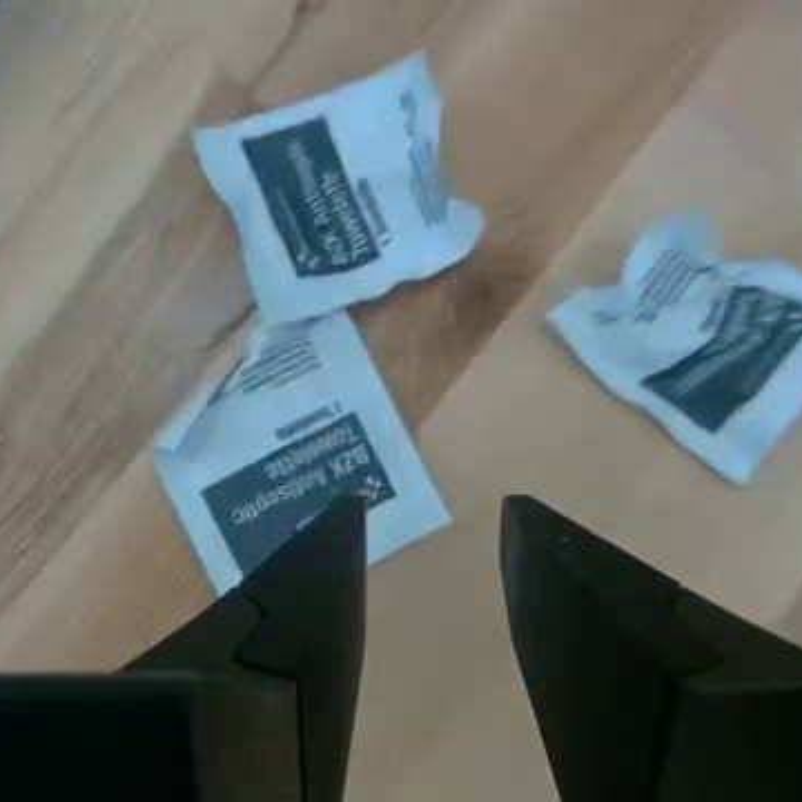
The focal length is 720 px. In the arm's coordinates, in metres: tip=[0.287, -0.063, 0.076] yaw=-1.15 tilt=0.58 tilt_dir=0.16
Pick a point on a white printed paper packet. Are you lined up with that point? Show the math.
White printed paper packet: pixel (286, 437)
Going straight down, the gripper lands at: (389, 541)
Offset right in the image ~ -0.021 m
Offset up in the image ~ 0.021 m
Image right, in the arm's axes = (cos(yaw), sin(yaw)) = (cos(-1.15), sin(-1.15)) = (0.408, -0.913)
Image up, in the arm's axes = (-sin(yaw), cos(yaw)) = (0.913, 0.408)
Move = offset right * image right + offset up * image up = -0.021 * (0.408, -0.913) + 0.021 * (0.913, 0.408) = (0.011, 0.028) m
Goal = tip + move = (0.287, -0.063) + (0.011, 0.028) = (0.298, -0.035) m
Length of the move = sqrt(0.011**2 + 0.028**2) = 0.030 m
Lined up (within 0.02 m)? 0.030 >= 0.02, so no
